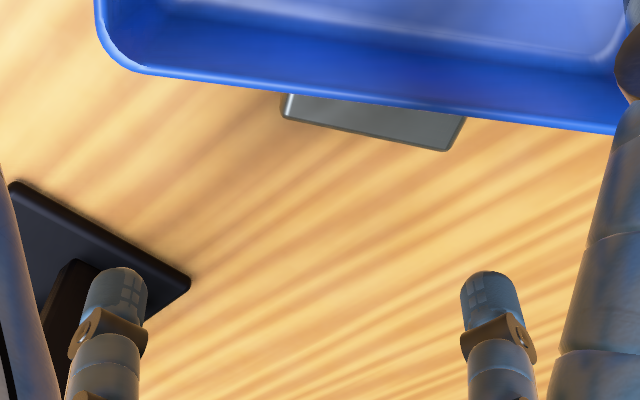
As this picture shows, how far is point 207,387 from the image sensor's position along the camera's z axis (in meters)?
0.369

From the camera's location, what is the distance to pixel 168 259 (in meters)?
0.278

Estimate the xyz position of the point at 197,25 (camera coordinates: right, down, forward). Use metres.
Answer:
(-0.034, -0.049, 0.149)

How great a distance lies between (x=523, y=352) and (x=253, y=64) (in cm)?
10.7

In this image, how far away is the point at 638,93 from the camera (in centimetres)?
6.1

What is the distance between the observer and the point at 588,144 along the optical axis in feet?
0.755

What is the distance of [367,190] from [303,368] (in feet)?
0.528

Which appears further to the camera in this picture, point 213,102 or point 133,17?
point 213,102

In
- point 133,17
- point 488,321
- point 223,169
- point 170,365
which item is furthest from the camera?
point 170,365

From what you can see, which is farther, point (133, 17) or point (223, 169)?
point (223, 169)

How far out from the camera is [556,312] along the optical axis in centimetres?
31.4

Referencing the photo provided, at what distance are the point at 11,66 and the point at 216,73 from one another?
126 millimetres

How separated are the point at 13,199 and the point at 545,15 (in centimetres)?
22.3

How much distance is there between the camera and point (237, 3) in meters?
0.156

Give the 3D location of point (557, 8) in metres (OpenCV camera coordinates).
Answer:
(0.072, -0.058, 0.161)

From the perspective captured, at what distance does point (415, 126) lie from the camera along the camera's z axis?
20.1cm

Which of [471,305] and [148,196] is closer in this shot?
[471,305]

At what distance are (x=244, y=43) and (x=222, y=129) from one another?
0.277 feet

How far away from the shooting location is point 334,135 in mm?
226

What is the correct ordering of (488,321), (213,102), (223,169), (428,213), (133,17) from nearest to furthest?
1. (133,17)
2. (488,321)
3. (213,102)
4. (223,169)
5. (428,213)

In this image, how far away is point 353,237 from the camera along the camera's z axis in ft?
0.880

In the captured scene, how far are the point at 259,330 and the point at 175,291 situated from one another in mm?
66

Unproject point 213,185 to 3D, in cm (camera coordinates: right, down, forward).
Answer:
(-4.9, -0.7, 24.4)
